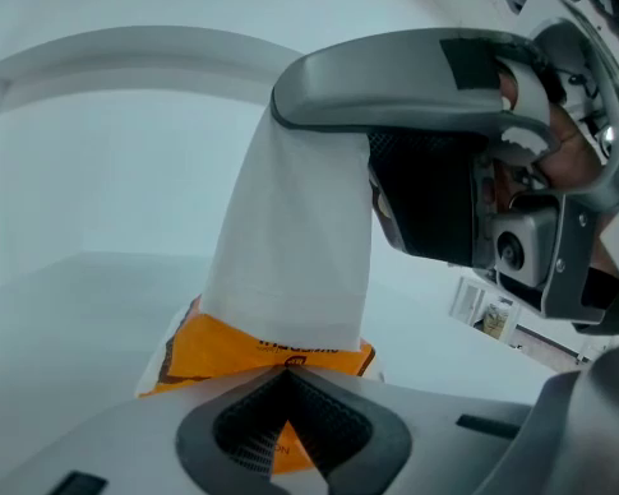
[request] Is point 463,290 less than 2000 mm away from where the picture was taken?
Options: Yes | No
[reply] Yes
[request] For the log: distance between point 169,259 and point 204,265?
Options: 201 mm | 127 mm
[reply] 127 mm
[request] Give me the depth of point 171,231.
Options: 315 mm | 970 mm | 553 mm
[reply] 553 mm
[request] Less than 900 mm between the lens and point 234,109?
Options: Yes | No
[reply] Yes
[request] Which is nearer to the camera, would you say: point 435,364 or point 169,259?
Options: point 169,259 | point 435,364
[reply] point 435,364
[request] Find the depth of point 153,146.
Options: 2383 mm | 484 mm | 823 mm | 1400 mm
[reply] 484 mm
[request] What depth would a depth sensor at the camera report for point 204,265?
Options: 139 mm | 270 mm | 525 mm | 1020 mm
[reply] 525 mm
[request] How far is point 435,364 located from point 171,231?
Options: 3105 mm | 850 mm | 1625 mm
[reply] 850 mm
